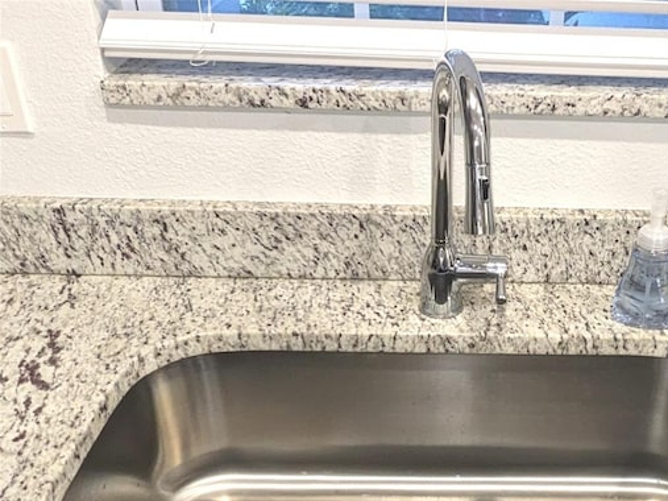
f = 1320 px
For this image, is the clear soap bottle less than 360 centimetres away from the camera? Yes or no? Yes.
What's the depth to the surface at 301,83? About 167 centimetres.
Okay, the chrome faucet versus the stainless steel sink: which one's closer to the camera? The chrome faucet.
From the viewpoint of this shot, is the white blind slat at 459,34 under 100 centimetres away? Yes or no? No.
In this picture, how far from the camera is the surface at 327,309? About 169 centimetres.
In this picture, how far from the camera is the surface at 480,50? About 168 centimetres.
